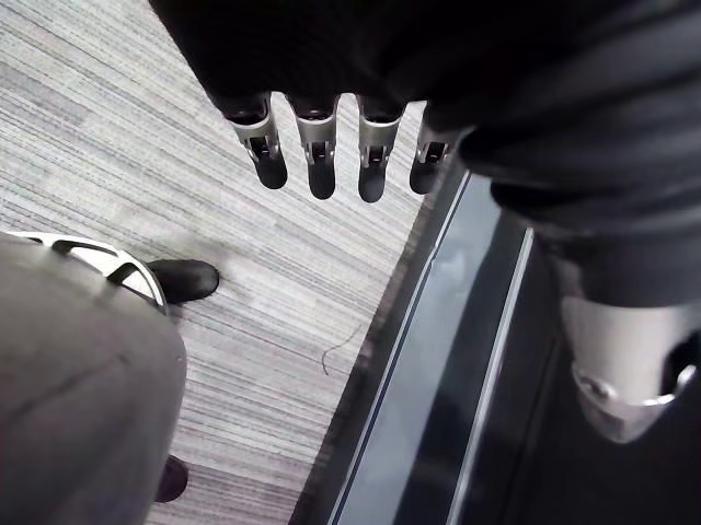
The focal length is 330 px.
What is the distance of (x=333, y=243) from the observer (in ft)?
2.16

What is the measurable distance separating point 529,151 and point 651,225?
1.01 inches

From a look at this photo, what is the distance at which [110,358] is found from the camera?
0.16 metres

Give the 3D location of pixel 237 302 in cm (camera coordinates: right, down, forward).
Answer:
(-21.6, 5.5, 58.3)

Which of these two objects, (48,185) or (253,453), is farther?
(253,453)

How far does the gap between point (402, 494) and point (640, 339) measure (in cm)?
56.3

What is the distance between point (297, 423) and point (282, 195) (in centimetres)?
42.5

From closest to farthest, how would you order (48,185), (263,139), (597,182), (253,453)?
(597,182) → (263,139) → (48,185) → (253,453)

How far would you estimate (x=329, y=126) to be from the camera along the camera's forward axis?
0.438 feet

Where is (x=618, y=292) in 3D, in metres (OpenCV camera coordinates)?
(0.056, 0.005, 0.072)

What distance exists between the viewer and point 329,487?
543 millimetres

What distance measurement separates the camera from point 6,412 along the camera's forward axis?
0.343ft

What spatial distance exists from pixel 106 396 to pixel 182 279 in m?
0.39

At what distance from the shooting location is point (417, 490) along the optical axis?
53.8 centimetres

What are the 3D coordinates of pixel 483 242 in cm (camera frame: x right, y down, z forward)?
(23.5, -5.5, 63.6)

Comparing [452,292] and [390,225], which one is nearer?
[452,292]

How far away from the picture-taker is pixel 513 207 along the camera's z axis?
3.03 inches

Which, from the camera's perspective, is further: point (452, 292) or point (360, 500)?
point (452, 292)

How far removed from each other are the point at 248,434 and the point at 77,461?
0.52 metres

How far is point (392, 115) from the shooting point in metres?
0.12

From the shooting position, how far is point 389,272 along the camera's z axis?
0.71 metres

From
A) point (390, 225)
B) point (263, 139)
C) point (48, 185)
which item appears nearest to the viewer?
point (263, 139)

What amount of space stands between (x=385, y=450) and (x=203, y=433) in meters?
0.30
